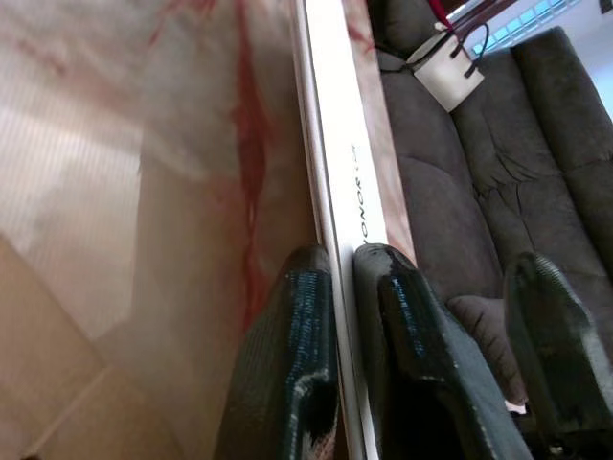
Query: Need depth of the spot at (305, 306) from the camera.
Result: around 0.067 m
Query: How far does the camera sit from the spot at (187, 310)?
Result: around 0.116 m
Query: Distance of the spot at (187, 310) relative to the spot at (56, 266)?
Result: around 0.036 m
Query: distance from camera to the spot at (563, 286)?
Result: around 0.150 m
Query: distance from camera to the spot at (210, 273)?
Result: around 0.128 m
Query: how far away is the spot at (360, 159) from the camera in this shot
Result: around 0.126 m
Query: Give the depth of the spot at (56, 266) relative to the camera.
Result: around 0.095 m
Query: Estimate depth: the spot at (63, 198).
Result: around 0.103 m
